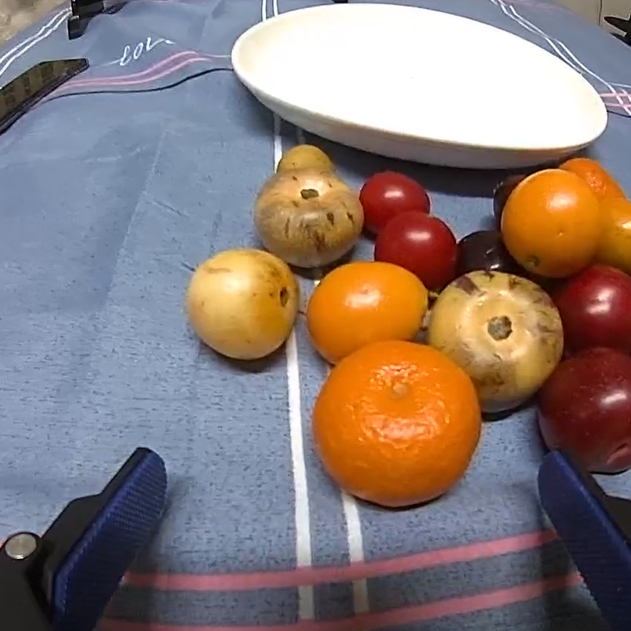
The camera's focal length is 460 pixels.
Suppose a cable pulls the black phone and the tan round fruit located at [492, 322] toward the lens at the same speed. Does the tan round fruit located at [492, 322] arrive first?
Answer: Yes
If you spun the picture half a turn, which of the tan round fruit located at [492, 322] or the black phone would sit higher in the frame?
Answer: The tan round fruit
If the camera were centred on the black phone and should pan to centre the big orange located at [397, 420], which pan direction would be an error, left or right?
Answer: Left
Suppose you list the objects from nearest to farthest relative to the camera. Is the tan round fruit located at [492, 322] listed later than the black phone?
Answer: No
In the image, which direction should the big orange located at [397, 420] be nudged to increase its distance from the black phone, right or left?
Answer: Right
